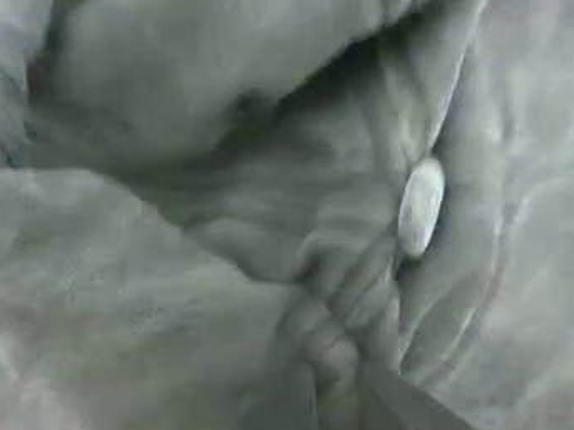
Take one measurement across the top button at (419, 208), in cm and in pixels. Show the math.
Physical span: about 2.2 cm
Edge pixels: (408, 256), (432, 158)
Span in the image = sqrt((432 - 408)^2 + (256 - 158)^2) = 101 px
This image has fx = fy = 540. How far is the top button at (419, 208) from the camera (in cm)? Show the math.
Depth = focal length * physical span / span in the image = 540 * 2.2 / 101 = 11.8 cm
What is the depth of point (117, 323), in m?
0.10
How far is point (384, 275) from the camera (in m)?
0.11
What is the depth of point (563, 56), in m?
0.13
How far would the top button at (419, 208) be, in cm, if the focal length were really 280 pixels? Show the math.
Depth = focal length * physical span / span in the image = 280 * 2.2 / 101 = 6.1 cm
